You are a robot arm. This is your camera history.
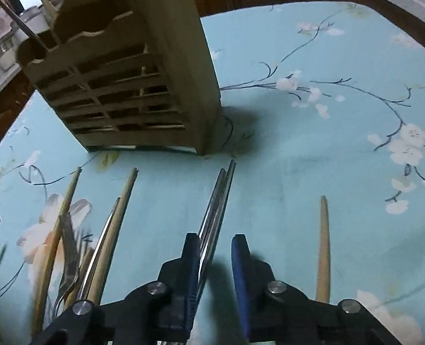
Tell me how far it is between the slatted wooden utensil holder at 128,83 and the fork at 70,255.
13.7 centimeters or so.
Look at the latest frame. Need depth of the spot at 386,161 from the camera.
That's 13.9 centimeters.
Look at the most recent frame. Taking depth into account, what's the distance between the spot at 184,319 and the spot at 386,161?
That's roughly 15.8 centimeters.
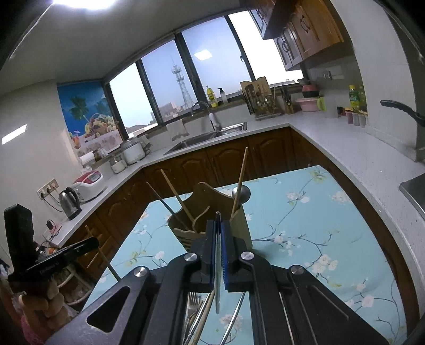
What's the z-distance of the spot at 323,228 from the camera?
The depth is 31.6 centimeters.
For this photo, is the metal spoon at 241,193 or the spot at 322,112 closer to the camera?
The metal spoon at 241,193 sits closer.
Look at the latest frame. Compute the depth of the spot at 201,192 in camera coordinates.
The camera is 33.0 centimeters from the spot at 201,192.
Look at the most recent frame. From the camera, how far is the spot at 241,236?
The depth is 29.2 centimeters.
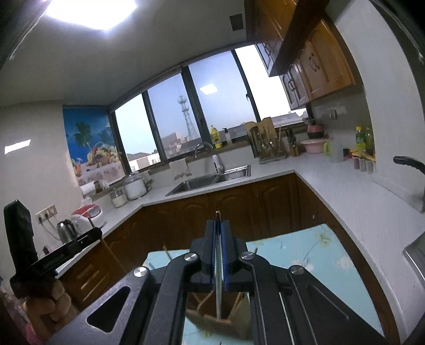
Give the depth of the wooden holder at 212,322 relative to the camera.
Maybe 23.3 centimeters.
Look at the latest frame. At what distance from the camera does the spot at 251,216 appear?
The camera is 130.9 centimeters from the spot at 251,216.
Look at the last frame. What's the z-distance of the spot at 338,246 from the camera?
Maybe 38.2 centimeters.
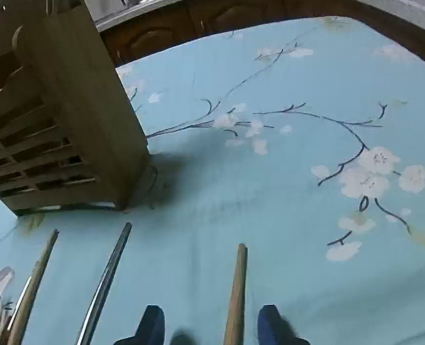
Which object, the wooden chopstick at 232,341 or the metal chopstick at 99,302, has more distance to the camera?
Probably the metal chopstick.
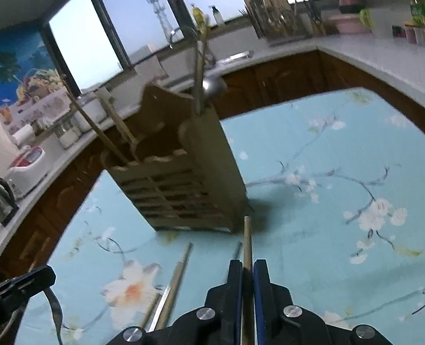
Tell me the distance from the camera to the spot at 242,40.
That's 151.7 centimeters.
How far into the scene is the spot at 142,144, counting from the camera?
It's roughly 25.9 centimeters from the lens.
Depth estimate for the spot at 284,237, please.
Approximately 23.4 centimeters.
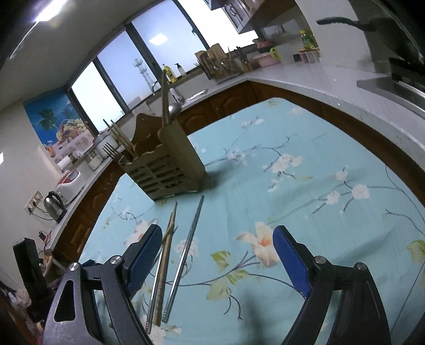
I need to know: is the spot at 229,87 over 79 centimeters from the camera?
Yes
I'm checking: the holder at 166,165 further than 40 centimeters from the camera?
No
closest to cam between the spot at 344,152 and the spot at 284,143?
The spot at 344,152 is closer.
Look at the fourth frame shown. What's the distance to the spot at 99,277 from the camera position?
Its depth is about 16.0 centimeters.
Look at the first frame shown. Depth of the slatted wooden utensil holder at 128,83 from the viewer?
Somewhere near 15.1 centimeters.
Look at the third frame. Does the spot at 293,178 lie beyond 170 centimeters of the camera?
No
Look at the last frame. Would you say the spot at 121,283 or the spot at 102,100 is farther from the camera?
The spot at 102,100, it's more distant.
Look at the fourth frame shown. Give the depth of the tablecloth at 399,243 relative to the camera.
The tablecloth at 399,243 sits about 12.2 centimeters away.
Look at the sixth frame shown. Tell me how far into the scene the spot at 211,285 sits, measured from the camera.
About 16.4 centimeters.
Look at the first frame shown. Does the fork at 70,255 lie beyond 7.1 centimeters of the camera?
Yes
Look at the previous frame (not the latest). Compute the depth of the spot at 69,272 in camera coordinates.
Its depth is about 35.9 centimeters.
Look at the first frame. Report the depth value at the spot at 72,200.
20.0 centimeters from the camera.
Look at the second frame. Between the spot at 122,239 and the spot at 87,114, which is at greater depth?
The spot at 87,114.
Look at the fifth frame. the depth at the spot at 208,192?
I'd say 24.8 centimeters.
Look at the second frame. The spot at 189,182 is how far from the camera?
The spot at 189,182 sits about 152.1 centimeters away.
